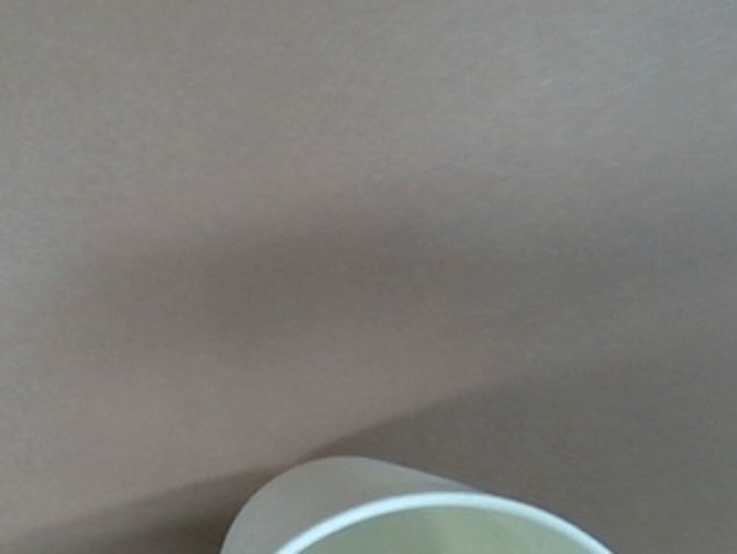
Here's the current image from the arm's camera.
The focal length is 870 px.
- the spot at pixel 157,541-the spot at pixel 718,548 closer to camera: the spot at pixel 157,541
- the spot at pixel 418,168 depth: 222mm
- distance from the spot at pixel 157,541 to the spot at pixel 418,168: 113mm
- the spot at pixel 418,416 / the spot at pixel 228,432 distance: 49mm
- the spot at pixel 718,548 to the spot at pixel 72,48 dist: 212mm
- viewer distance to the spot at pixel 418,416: 222mm
